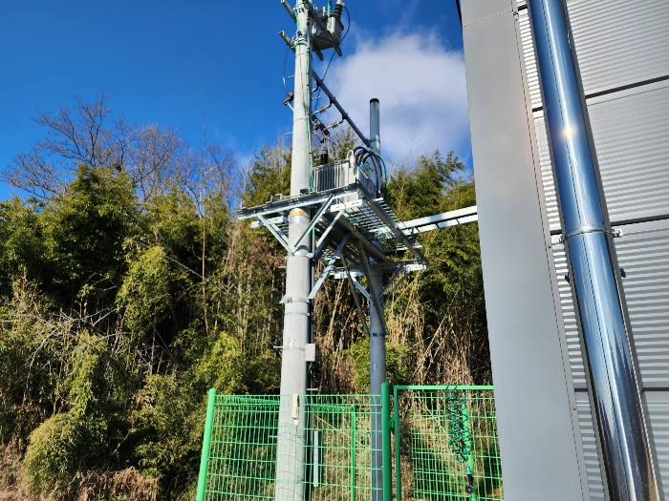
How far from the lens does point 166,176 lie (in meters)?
11.9

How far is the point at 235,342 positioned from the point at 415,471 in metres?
3.74

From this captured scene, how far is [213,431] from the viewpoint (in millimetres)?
3953

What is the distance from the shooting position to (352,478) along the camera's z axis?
362cm

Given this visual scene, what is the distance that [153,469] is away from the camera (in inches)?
242

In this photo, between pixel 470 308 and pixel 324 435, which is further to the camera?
pixel 470 308

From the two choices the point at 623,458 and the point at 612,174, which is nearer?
the point at 623,458

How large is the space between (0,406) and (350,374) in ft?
16.8

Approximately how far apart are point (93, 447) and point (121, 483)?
0.63 metres

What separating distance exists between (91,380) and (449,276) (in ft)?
18.9

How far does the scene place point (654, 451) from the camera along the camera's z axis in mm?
1001

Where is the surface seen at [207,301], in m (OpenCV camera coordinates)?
(-2.31, 0.92, 8.08)

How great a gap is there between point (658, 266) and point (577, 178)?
381 mm

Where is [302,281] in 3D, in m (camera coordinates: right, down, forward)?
(-0.32, 0.31, 4.39)

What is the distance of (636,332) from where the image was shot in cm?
124

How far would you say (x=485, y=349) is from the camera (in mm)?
8375

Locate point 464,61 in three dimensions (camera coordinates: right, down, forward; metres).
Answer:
(0.51, -0.74, 1.72)

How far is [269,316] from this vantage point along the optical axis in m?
7.70

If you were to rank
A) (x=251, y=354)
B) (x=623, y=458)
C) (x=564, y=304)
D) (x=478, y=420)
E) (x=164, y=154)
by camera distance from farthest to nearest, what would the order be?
(x=164, y=154) > (x=251, y=354) > (x=478, y=420) > (x=564, y=304) > (x=623, y=458)

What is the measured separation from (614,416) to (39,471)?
656cm

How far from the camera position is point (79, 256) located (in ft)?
24.2

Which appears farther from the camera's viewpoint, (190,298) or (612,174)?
(190,298)

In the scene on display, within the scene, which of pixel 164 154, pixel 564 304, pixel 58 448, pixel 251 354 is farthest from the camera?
pixel 164 154
